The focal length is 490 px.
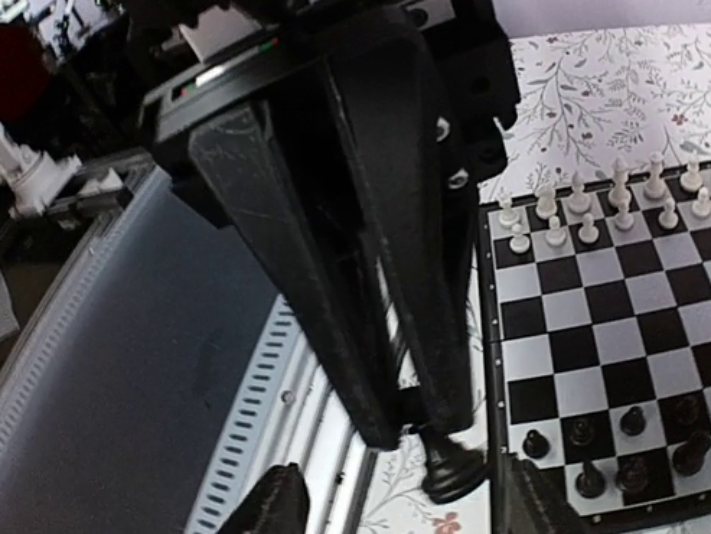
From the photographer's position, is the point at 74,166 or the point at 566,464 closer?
the point at 566,464

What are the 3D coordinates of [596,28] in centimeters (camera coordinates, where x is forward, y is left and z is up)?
(63.4, -37.0, 36.7)

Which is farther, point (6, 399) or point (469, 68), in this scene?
point (6, 399)

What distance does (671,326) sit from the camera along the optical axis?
0.279 meters

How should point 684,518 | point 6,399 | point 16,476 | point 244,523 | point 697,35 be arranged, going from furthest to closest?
point 6,399
point 697,35
point 16,476
point 684,518
point 244,523

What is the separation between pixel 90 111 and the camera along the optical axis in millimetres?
2787

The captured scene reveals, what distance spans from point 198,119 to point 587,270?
31.0 centimetres

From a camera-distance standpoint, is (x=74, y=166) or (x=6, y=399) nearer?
(x=6, y=399)

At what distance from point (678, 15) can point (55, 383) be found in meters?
1.000

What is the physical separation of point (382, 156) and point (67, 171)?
1.026 m

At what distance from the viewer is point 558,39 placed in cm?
58.6

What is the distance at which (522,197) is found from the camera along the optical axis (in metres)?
0.408

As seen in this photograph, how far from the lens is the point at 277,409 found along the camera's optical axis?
0.381 metres

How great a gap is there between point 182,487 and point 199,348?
0.457ft

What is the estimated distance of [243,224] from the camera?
99mm

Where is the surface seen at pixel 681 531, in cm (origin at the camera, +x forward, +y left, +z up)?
(21.4, -18.4, -15.9)

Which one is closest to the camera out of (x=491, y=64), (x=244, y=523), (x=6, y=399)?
(x=244, y=523)

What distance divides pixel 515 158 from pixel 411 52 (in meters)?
0.406

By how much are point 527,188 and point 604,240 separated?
11.0cm

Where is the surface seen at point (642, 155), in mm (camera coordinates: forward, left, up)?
(403, -272, 104)

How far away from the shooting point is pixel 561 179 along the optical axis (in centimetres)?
42.3

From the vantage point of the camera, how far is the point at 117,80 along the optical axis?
3129 millimetres

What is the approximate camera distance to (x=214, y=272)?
526 mm
